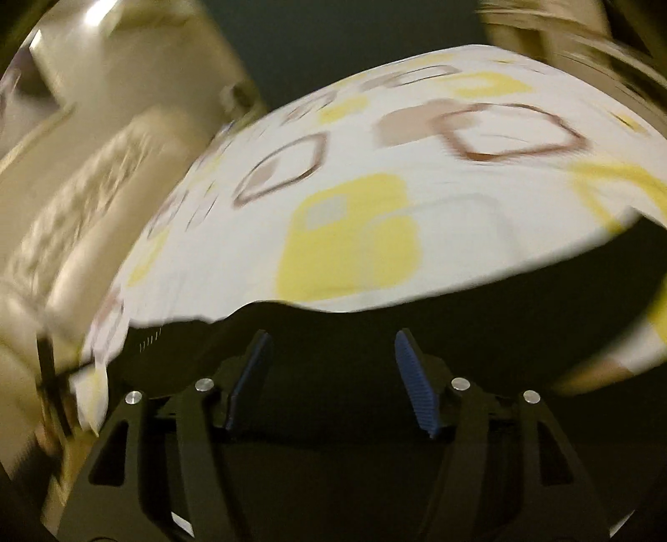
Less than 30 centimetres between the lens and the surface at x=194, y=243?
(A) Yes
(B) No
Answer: (B)
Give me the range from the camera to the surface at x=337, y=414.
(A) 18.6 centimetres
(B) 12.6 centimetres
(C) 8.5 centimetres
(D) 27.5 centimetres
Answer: (A)
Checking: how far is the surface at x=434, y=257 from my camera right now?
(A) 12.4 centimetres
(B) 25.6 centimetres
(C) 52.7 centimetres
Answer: (B)
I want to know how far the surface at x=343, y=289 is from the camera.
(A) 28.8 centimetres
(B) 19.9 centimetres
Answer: (A)
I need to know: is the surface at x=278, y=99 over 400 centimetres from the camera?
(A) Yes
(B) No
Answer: (B)
